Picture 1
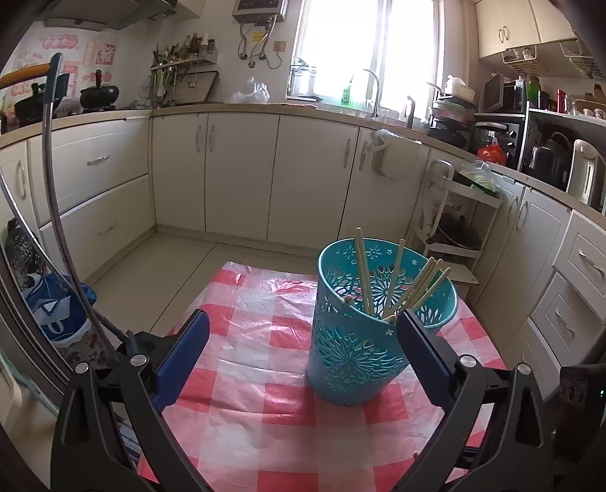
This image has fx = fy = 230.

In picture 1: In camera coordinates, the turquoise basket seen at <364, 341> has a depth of 6.1 inches.
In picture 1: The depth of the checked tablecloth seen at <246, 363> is 9.9 inches.
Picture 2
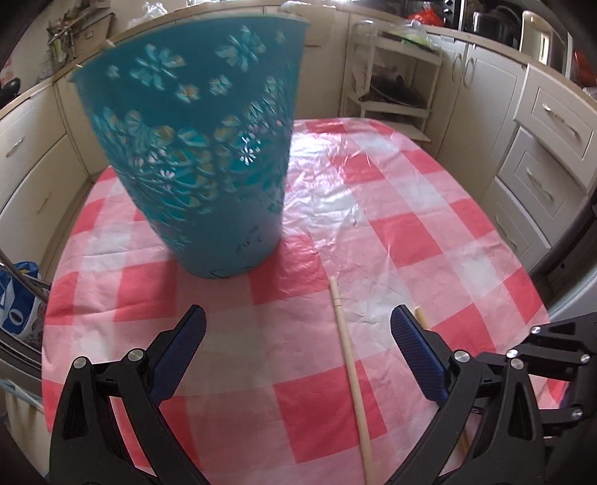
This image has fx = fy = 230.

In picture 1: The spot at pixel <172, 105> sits 48.4 inches from the camera.
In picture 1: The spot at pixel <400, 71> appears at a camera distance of 49.1 inches.
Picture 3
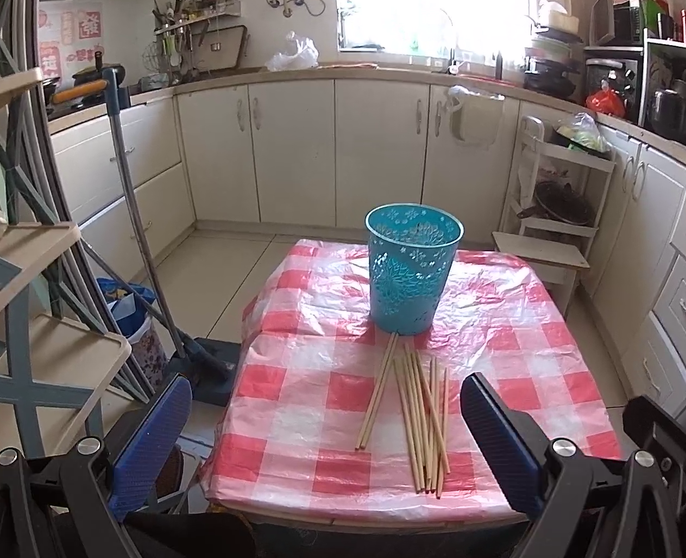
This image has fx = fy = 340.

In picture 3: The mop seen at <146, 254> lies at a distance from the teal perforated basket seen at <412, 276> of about 19.3 inches.
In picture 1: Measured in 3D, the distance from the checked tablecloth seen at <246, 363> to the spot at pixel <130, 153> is 47.9 inches.
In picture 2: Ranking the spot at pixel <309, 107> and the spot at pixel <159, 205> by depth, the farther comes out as the spot at pixel <309, 107>.
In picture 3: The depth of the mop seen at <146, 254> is 22.2 inches.
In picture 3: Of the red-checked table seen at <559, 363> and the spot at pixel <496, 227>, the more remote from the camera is the spot at pixel <496, 227>.
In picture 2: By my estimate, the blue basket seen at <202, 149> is 3.2 inches from the camera.
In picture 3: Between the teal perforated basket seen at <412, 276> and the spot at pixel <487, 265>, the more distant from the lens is the spot at pixel <487, 265>.
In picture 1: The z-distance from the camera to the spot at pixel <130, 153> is 35.3 inches.
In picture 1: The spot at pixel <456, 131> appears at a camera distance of 45.7 inches.
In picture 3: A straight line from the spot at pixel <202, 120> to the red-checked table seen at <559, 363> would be 61.4 inches long.
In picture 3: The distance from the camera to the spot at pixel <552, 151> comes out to 36.2 inches.
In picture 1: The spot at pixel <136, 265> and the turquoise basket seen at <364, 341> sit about 49.4 inches from each other.
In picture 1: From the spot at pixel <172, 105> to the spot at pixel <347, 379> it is 70.4 inches.
